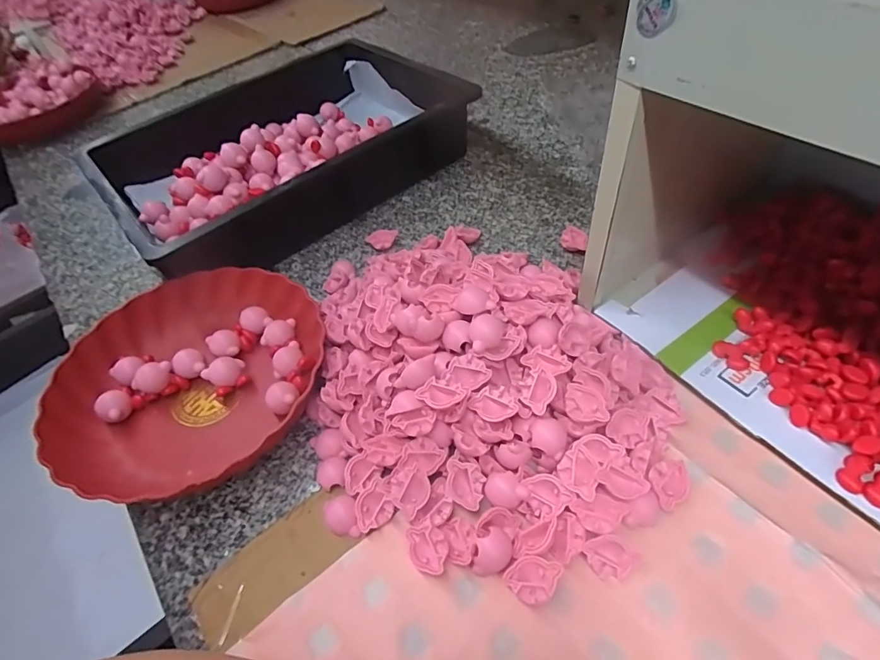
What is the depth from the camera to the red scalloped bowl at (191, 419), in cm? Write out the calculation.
Edge pixels: (37, 459), (321, 319)
True size across the line of sight: about 29.6 cm
Size in pixels = sqrt((321 - 37)^2 + (459 - 319)^2) = 317 px
Focal length: about 480 px
Depth = focal length * true size / size in pixels = 480 * 29.6 / 317 = 44.8 cm
